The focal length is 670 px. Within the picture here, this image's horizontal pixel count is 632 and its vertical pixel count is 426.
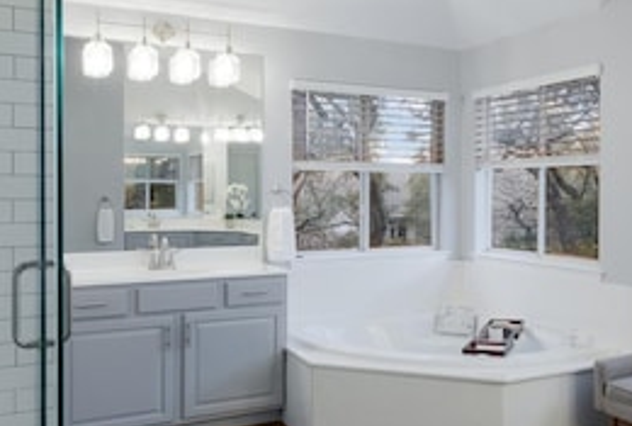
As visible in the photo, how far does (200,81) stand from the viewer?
4204 millimetres

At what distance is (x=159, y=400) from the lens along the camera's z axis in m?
3.69

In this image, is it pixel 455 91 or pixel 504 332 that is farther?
pixel 455 91

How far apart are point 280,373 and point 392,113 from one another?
1.96m

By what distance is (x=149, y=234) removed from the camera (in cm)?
406

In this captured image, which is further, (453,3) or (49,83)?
(453,3)

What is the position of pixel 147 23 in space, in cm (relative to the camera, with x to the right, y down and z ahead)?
(-97, -112, 406)

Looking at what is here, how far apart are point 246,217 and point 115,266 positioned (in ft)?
2.67

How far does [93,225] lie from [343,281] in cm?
160

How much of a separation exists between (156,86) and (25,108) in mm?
1737

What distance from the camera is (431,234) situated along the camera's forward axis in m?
4.87

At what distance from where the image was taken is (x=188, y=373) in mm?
3745

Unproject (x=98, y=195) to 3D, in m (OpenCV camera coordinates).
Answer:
(-1.20, -0.10, 3.95)

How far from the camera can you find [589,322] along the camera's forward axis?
372cm

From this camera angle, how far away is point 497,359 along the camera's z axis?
335cm

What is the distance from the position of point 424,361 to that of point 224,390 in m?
1.16

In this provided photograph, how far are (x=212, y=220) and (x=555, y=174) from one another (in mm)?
2169

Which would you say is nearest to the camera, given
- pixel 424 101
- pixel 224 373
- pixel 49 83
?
pixel 49 83

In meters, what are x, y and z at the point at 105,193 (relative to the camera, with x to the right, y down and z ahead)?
(-1.17, -0.12, 3.96)

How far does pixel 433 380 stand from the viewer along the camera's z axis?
3239mm

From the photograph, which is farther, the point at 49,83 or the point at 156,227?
the point at 156,227

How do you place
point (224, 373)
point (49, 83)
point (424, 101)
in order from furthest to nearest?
point (424, 101), point (224, 373), point (49, 83)

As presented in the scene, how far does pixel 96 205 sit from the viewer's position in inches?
155
